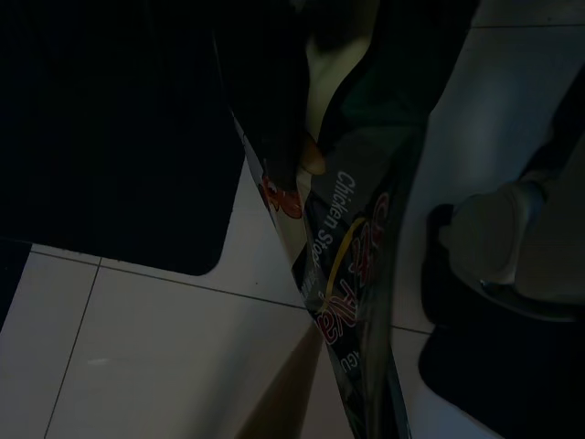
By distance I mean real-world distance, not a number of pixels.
[INFO] dist pixel (421, 318) to pixel (530, 228): 38.2 centimeters
[INFO] camera proximity pixel (140, 279) vs pixel (530, 228): Pixel (530, 228)
[INFO] distance camera to pixel (218, 273): 63.5 centimeters
[INFO] pixel (182, 275) distance from viewpoint: 63.7 centimeters
[INFO] Euclidean distance pixel (140, 279) to pixel (210, 212): 16.6 centimeters
